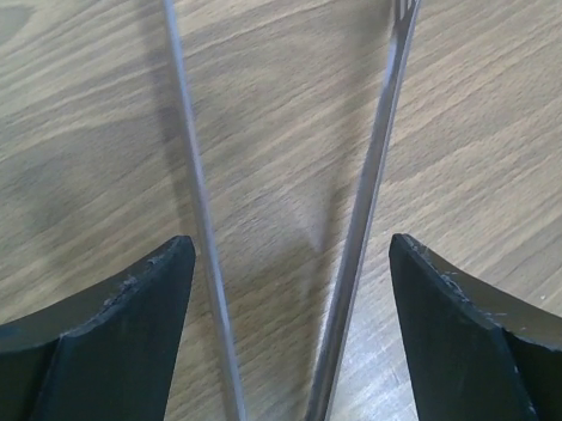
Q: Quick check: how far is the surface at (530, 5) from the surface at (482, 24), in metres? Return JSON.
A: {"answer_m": 0.035}
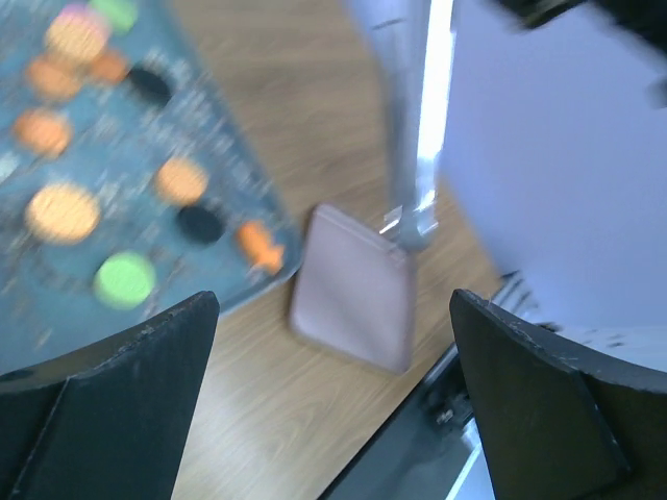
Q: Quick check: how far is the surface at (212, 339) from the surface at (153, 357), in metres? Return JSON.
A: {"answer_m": 0.046}
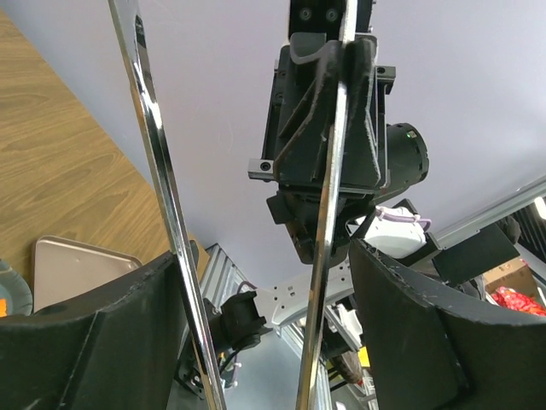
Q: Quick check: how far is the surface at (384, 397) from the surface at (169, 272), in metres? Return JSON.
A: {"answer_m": 0.081}
